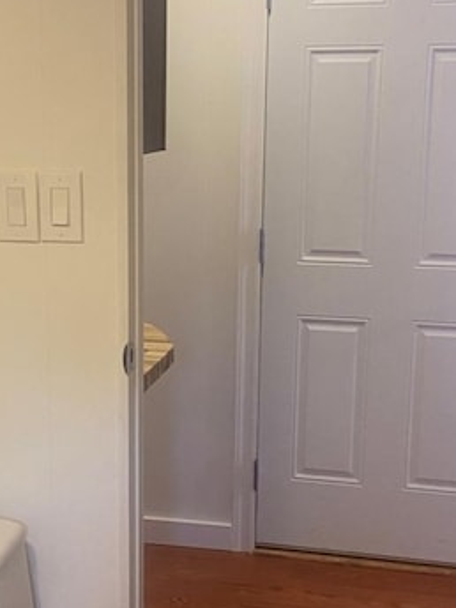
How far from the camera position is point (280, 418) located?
341cm

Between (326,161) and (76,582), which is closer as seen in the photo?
(76,582)

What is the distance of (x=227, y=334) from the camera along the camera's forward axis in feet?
11.1

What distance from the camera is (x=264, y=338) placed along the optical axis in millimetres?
3383

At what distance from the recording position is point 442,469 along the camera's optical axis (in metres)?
3.34

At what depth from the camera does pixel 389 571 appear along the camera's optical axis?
3.35 metres

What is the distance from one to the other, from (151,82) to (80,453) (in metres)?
0.69

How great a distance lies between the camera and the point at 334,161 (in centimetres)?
326

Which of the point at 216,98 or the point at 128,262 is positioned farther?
the point at 216,98

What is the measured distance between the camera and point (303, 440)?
11.2 feet

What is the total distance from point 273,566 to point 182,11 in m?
1.74

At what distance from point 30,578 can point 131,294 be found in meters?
0.55

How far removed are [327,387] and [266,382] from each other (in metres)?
0.20

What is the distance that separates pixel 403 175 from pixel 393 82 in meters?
0.27

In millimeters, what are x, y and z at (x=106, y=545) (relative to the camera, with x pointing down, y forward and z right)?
(428, 1866, -215)

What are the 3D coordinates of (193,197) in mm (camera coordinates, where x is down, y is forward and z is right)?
(-331, 3337, -110)

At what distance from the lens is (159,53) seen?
2010 mm

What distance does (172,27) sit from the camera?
328 centimetres

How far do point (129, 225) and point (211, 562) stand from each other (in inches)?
73.6

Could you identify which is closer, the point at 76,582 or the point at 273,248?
the point at 76,582

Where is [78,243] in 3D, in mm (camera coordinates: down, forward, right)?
(-102, 1789, -252)
